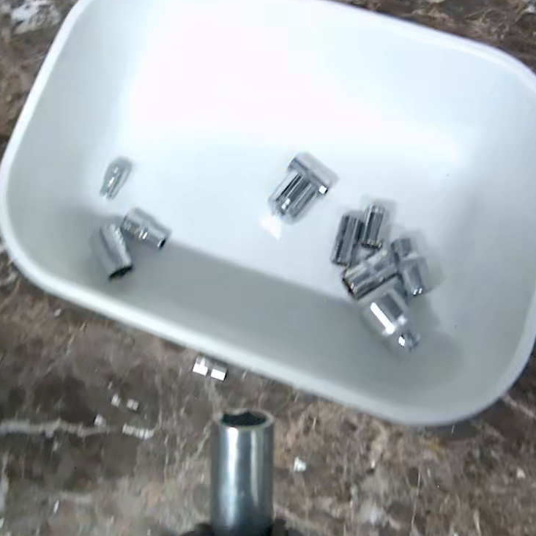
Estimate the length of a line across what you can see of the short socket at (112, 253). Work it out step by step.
Physical span: about 2.8 cm
Opposite edges: (101, 226), (122, 275)
Span in pixels = sqrt((122 - 101)^2 + (275 - 226)^2) = 53 px
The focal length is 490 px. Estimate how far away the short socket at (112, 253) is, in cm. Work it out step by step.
Distance from the camera = focal length * physical span / span in pixels = 490 * 2.8 / 53 = 25.9 cm
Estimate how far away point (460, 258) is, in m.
0.263
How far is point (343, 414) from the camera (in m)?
0.259
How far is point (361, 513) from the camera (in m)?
0.248
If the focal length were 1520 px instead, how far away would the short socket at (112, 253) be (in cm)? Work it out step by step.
Distance from the camera = focal length * physical span / span in pixels = 1520 * 2.8 / 53 = 80.3 cm
